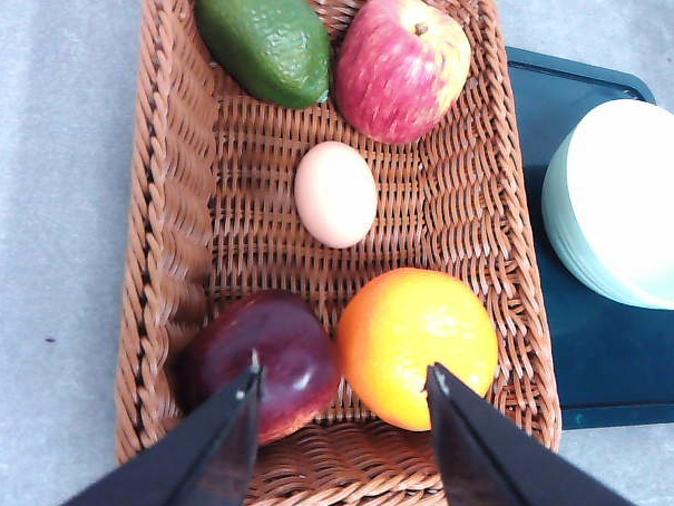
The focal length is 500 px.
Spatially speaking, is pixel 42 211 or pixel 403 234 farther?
pixel 403 234

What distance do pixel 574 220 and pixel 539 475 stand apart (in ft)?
0.801

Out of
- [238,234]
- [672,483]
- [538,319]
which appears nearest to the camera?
[538,319]

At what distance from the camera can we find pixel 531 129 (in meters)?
0.373

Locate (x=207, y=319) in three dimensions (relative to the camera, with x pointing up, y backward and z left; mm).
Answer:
(-34, -259, 66)

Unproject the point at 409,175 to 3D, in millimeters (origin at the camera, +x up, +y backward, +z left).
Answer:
(49, -320, -46)

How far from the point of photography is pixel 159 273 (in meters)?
0.204

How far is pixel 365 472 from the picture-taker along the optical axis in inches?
8.59

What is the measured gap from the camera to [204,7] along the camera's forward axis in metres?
0.261

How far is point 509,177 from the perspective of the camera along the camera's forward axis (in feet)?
0.901

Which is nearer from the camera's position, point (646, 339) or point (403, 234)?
point (403, 234)

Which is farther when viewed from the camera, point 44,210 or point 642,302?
point 642,302

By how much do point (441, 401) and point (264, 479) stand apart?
0.416ft

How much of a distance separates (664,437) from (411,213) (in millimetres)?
233

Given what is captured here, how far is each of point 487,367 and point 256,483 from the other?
0.369 ft

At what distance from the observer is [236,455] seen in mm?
100

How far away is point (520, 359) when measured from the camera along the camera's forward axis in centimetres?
25.8

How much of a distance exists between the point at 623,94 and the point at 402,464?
357 mm

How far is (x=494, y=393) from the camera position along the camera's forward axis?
0.261 meters

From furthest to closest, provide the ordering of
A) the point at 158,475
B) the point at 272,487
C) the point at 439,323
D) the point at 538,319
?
1. the point at 538,319
2. the point at 439,323
3. the point at 272,487
4. the point at 158,475

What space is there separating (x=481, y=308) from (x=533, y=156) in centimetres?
17.4

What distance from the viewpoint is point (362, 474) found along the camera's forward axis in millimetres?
214

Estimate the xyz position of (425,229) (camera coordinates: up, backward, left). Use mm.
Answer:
(15, -314, -55)
